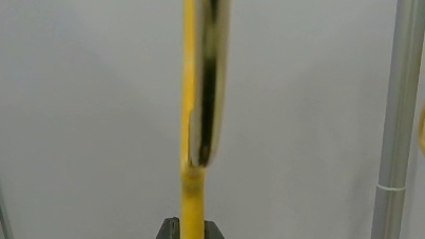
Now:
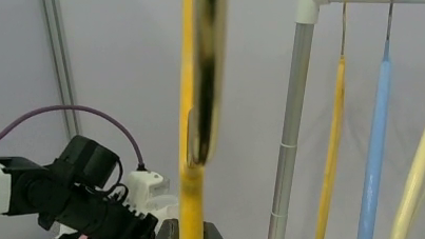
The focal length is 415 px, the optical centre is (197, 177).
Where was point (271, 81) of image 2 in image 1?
[280, 116]
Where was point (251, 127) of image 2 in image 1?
[255, 181]
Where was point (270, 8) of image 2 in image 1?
[272, 21]
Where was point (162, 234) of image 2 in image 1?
on the gripper
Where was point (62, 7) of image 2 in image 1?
out of view
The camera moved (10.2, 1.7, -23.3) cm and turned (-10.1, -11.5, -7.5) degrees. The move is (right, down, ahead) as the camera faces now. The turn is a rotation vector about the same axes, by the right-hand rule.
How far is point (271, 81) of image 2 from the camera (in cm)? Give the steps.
Same point in image 1: (280, 116)
Lens distortion: small
With the camera's turn undone = (280, 116) rotated by (10.1, 11.5, 7.5) degrees = (391, 50)
Parallax in x = 391 - 271 = 120 px
Pixels from centre = 391 - 197 = 194 px
Depth = (focal length × move right - pixels from centre × move ahead) / parallax = (415 × 10.2 - 194 × (-23.3)) / 120 = (4233 - (-4520.2)) / 120 = 8753.2 / 120 = 72.9 cm
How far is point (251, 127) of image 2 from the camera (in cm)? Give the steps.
Same point in image 1: (255, 181)
Lens distortion: small
With the camera's turn undone = (255, 181) rotated by (10.1, 11.5, 7.5) degrees = (349, 119)
Parallax in x = 349 - 251 = 98 px
Pixels from centre = 349 - 197 = 152 px
Depth = (focal length × move right - pixels from centre × move ahead) / parallax = (415 × 10.2 - 152 × (-23.3)) / 98 = (4233 - (-3541.6)) / 98 = 7774.6 / 98 = 79.3 cm
